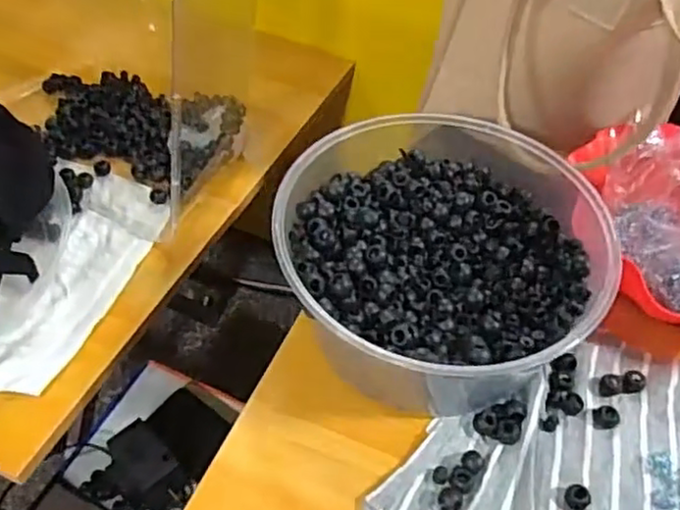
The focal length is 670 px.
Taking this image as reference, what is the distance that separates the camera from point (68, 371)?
51.1cm

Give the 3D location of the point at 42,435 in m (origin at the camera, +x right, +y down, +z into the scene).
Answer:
(-0.212, 0.129, 0.478)

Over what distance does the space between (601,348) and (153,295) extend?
359 mm

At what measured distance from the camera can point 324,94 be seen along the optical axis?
77.2 cm

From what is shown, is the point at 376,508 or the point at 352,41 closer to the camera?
the point at 376,508

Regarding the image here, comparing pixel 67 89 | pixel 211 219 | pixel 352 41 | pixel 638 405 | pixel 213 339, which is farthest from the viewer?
pixel 213 339

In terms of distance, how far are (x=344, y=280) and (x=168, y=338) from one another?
0.757 m

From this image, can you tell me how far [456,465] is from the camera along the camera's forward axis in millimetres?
431

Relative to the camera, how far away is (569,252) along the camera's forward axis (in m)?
0.474

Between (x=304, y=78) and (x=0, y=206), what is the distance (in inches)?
16.15

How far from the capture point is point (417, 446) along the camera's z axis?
0.441 m

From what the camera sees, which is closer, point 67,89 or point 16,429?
point 16,429

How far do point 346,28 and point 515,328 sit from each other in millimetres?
496

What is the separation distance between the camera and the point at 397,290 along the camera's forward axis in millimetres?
449

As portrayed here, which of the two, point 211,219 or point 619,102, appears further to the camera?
point 211,219

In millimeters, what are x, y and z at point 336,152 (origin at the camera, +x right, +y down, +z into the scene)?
(-4, -110, 723)

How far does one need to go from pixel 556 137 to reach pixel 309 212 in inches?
10.37

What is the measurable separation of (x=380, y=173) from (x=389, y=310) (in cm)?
13.0

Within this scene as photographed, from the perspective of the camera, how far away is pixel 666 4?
0.478 meters

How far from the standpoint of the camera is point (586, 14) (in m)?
0.501

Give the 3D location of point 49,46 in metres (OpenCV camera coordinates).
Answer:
(-0.343, -0.247, 0.794)

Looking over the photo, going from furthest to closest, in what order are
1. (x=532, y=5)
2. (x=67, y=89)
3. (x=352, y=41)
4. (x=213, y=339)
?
(x=213, y=339) → (x=352, y=41) → (x=67, y=89) → (x=532, y=5)

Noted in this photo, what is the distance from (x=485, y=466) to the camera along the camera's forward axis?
0.437 m
